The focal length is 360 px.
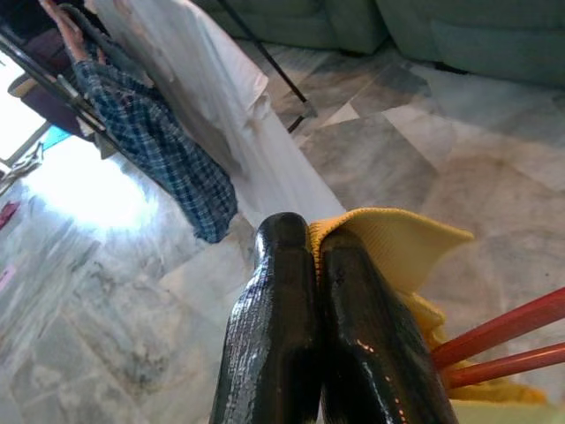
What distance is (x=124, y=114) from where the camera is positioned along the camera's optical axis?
0.494 meters

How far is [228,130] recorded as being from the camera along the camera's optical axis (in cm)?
61.7

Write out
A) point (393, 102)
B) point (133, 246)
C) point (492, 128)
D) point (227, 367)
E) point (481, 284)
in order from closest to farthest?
1. point (227, 367)
2. point (481, 284)
3. point (492, 128)
4. point (393, 102)
5. point (133, 246)

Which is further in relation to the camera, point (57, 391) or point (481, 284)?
point (57, 391)

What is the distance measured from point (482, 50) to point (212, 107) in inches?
29.24

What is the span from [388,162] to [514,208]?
34.0 centimetres

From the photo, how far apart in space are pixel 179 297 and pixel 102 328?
0.338 metres

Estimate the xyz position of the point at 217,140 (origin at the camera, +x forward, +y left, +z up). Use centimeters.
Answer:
(66.6, 12.6, 13.4)

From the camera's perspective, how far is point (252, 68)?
0.527 metres

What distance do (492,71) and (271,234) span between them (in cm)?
110.6

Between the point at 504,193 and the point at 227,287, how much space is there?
78.3cm

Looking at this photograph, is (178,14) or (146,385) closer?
(178,14)

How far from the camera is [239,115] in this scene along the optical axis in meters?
0.567

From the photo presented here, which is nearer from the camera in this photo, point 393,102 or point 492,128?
point 492,128

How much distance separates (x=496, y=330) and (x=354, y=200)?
36.00 inches

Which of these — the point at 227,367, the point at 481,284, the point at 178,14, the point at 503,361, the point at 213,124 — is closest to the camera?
the point at 227,367

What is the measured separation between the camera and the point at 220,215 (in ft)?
2.150

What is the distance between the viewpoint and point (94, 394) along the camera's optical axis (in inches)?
43.03

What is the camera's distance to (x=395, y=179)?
3.252 feet

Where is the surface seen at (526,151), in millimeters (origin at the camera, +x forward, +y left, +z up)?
(873, -598, 149)

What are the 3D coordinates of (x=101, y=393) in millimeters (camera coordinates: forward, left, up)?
(1082, 561, -557)

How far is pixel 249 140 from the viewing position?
0.609m

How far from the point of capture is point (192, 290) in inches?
44.45
